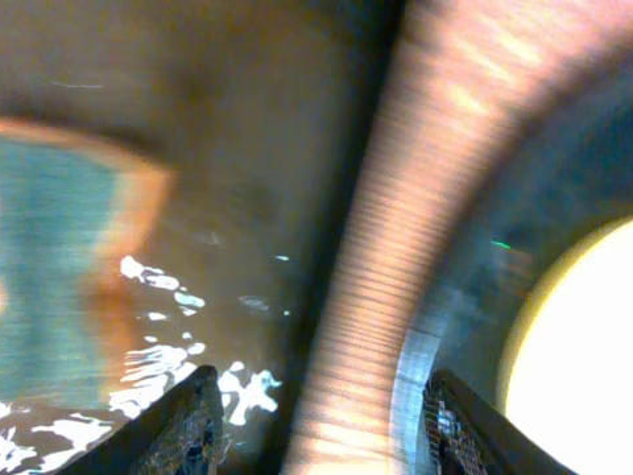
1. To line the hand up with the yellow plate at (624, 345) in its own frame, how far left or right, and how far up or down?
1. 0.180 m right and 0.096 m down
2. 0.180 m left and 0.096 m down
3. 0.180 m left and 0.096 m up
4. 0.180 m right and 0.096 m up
1
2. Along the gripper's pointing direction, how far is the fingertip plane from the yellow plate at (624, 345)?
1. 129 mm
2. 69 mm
1
